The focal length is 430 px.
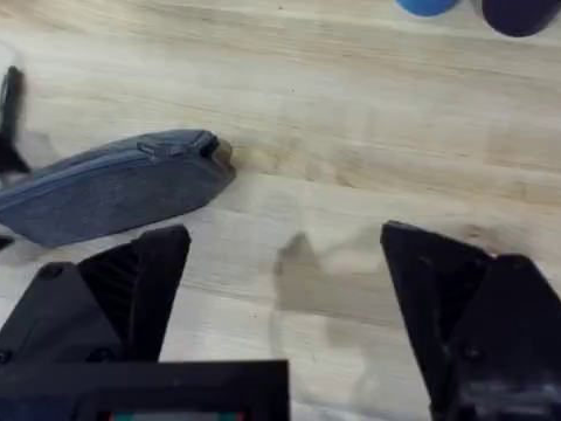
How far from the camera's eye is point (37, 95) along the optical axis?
1.649ft

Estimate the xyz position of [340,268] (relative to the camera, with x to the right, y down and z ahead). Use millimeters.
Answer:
(63, 60, 446)

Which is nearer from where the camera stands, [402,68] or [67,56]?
[402,68]

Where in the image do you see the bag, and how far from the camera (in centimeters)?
(113, 186), 40.6 centimeters

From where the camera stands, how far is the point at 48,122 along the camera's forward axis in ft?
1.632

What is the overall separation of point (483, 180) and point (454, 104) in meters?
0.087

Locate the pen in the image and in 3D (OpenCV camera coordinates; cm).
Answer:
[11, 96], at (-31.6, -13.4, 50.0)

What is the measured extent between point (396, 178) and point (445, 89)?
0.362 feet

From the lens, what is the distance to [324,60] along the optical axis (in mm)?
473

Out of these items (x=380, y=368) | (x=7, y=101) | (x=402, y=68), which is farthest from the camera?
(x=7, y=101)

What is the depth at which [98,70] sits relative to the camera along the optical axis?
1.635ft

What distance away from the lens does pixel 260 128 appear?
47.1 centimetres

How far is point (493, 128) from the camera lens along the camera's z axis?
0.446 metres

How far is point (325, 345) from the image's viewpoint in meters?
0.439

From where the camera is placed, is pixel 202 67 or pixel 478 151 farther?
pixel 202 67

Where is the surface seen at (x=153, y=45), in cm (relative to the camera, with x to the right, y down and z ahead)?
(-14.7, -19.3, 49.5)

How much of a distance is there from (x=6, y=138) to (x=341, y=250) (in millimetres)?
406

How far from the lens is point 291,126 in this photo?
46.8cm

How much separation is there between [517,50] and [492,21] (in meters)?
0.041
